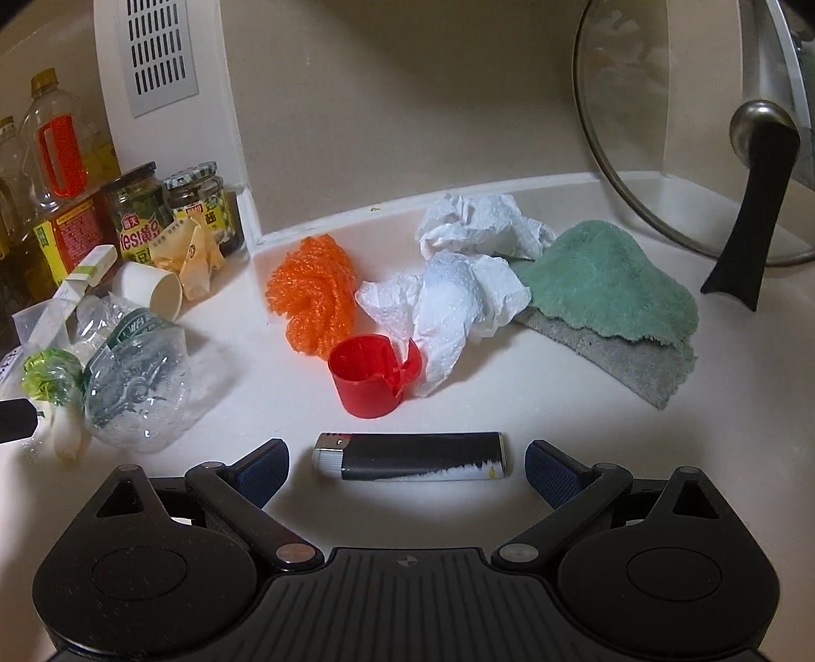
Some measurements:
**how long is the black lighter
Answer in centimetres.**
8.1 centimeters

**Depth to the green cloth, please. Answer in centimetres.**
18.0 centimeters

